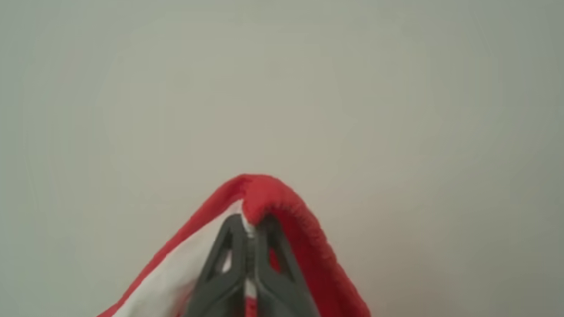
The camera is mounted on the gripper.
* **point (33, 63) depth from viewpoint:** 14.9 in
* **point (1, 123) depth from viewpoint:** 15.4 in
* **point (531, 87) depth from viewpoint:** 12.7 in
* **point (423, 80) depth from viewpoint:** 13.1 in
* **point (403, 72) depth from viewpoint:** 13.2 in
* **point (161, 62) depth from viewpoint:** 14.3 in
